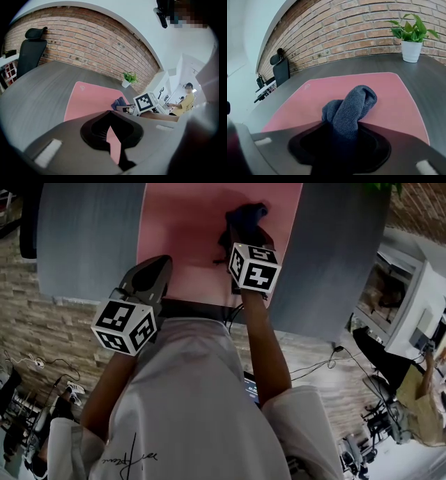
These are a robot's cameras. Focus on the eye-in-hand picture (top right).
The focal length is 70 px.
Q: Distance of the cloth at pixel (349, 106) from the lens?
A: 8.5 cm.
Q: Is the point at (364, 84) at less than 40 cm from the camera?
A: Yes.
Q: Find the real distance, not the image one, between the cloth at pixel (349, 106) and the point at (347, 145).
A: 4.9 cm.
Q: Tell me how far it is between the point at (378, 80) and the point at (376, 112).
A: 11.1 cm.
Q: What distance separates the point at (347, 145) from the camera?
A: 6.8 cm.
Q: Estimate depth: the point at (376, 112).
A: 11.2 cm.
